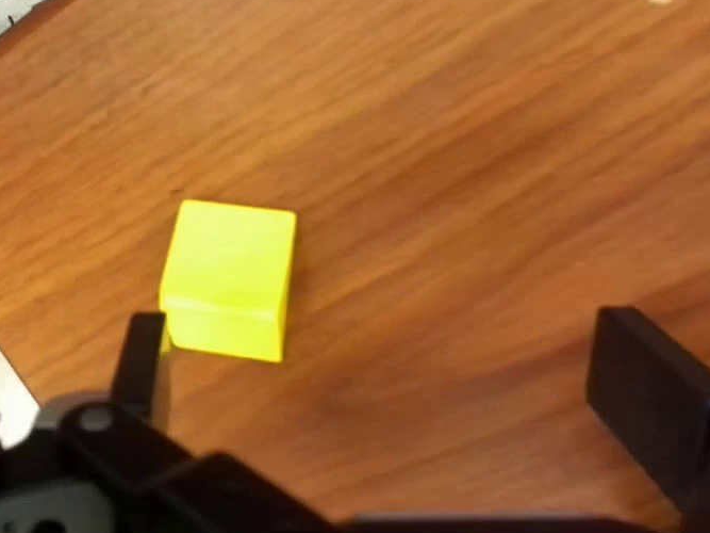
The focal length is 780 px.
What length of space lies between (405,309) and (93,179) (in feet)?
0.28

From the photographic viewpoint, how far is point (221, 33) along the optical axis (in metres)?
0.18

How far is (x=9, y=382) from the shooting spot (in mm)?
1042

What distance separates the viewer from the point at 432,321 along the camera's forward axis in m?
0.20

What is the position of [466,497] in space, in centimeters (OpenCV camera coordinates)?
(2.9, 6.1, 21.5)

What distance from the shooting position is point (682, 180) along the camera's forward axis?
18.6 cm

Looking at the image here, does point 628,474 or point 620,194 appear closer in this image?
point 620,194

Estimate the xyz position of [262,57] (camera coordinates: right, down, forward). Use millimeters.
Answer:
(-22, -50, 184)

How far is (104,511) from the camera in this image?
105 millimetres

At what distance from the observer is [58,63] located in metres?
0.19

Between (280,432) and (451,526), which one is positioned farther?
(280,432)

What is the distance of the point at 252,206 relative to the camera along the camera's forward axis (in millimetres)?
194

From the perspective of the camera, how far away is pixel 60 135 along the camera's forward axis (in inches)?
7.58

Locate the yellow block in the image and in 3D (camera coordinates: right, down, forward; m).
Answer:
[230, 281], at (-0.029, 0.004, 0.182)

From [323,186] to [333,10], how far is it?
1.62 inches

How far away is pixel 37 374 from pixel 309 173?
3.86 inches

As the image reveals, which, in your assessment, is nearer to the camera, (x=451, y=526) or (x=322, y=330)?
(x=451, y=526)

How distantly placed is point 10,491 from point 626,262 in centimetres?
14.5
